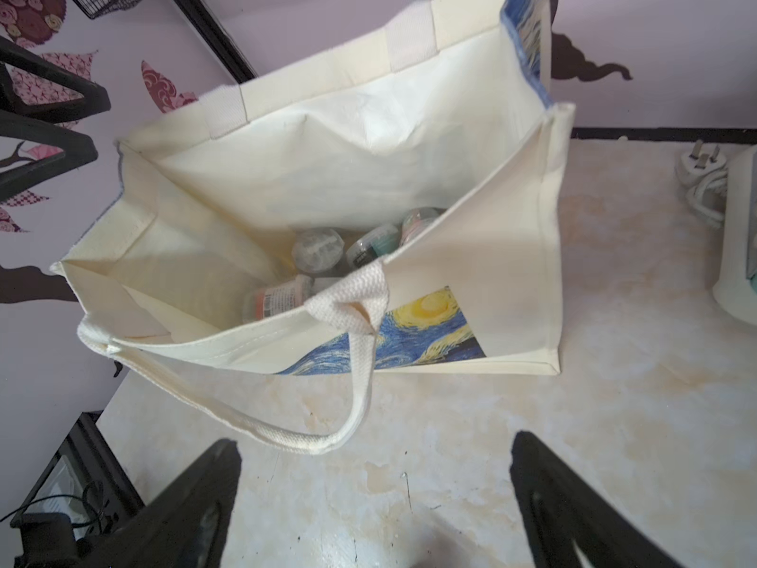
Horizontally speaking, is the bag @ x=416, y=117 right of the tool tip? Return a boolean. True
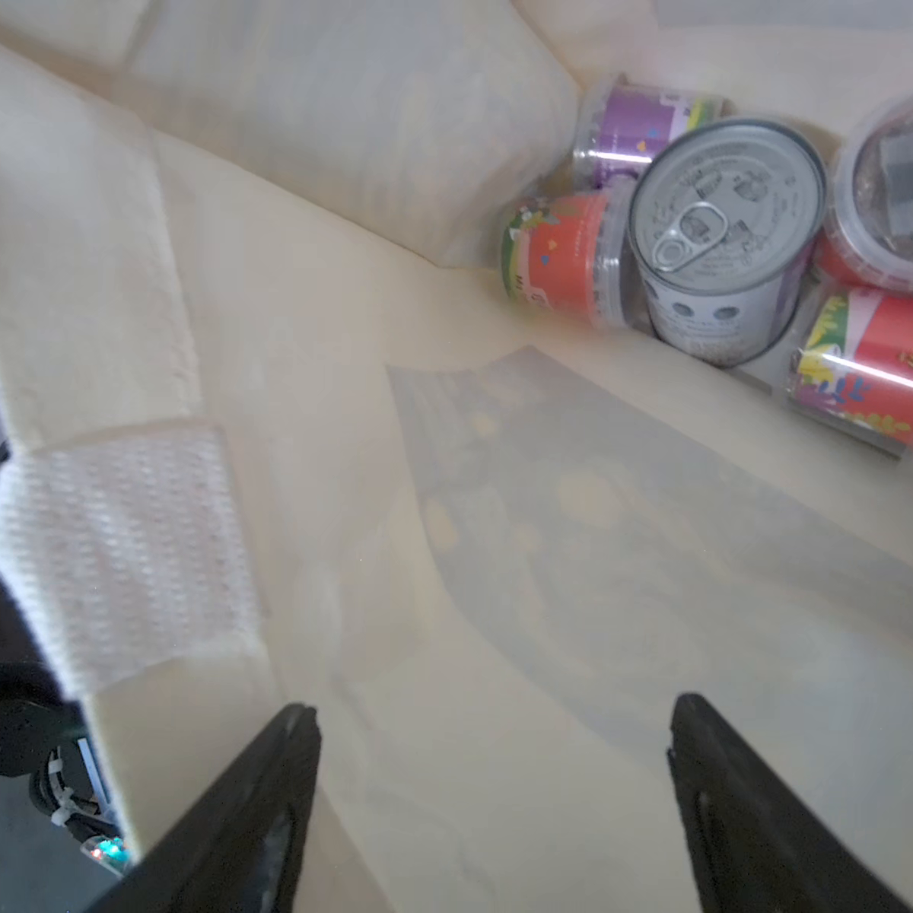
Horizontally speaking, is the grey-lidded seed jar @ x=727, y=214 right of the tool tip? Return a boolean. True
